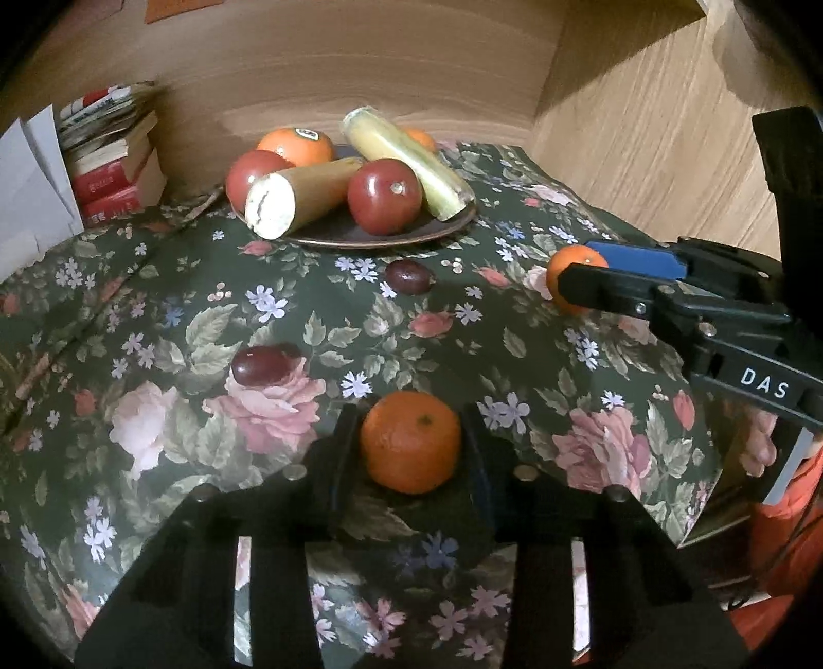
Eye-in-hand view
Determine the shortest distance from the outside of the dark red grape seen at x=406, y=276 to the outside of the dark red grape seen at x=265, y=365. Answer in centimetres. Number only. 7.2
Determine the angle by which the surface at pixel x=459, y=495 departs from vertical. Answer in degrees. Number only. 90
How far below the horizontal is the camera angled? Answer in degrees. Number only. 49
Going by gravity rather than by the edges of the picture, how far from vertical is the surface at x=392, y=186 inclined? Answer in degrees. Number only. 40
